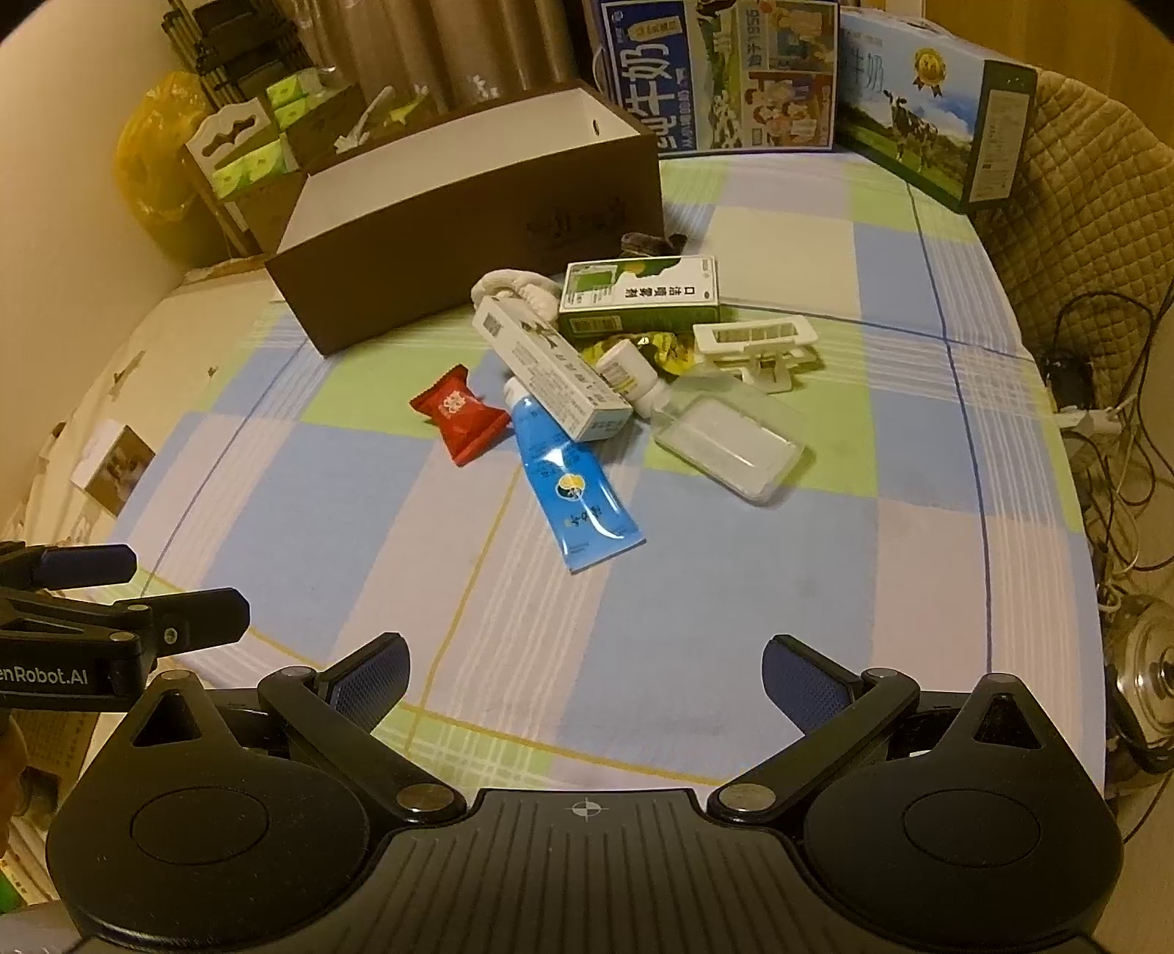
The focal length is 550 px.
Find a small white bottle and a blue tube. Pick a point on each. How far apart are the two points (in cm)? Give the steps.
Small white bottle: pixel (625, 369), depth ≈ 33.5 cm
Blue tube: pixel (593, 528), depth ≈ 31.7 cm
Gap in the image plane ≈ 10.0 cm
Depth gap = 33.5 − 31.7 = 1.8 cm
Distance = √(gap in the image plane² + depth gap²) = √(10.0² + 1.8²) = 10.2 cm
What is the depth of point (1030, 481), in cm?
28.7
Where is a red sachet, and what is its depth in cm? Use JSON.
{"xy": [467, 422], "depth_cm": 36.0}
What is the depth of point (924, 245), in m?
0.435
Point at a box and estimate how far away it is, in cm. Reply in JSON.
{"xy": [536, 352], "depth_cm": 33.7}
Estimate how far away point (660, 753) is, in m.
0.246
